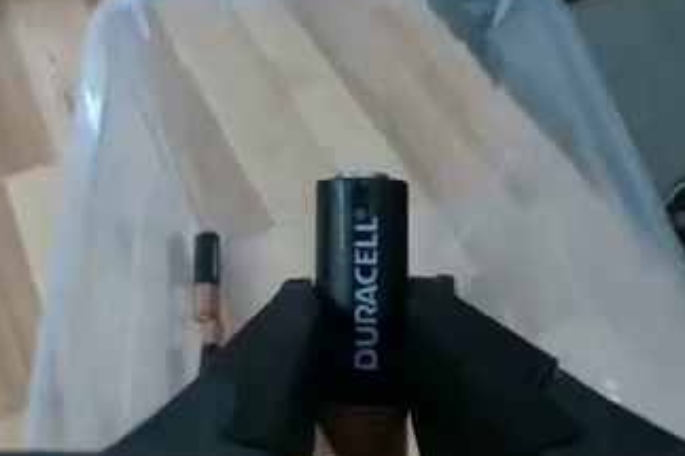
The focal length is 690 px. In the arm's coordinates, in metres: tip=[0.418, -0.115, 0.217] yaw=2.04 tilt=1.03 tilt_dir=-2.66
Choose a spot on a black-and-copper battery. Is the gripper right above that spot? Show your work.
Black-and-copper battery: at (363, 261)
Where the gripper would land: (369, 313)
Offset right in the picture ≈ -0.002 m
Offset up in the picture ≈ -0.004 m
Picture right, in the arm's axes = (cos(yaw), sin(yaw)) = (cos(2.04), sin(2.04)) = (-0.452, 0.892)
Picture up, in the arm's axes = (-sin(yaw), cos(yaw)) = (-0.892, -0.452)
Move = offset right * picture right + offset up * picture up = -0.002 * (-0.452, 0.892) + (-0.004) * (-0.892, -0.452) = (0.004, 0.000) m
Goal = tip + move = (0.418, -0.115) + (0.004, 0.000) = (0.422, -0.115) m
Length of the move = sqrt(0.004^2 + 0.000^2) = 0.004 m
Lined up (within 0.02 m)? 0.004 < 0.02, so yes
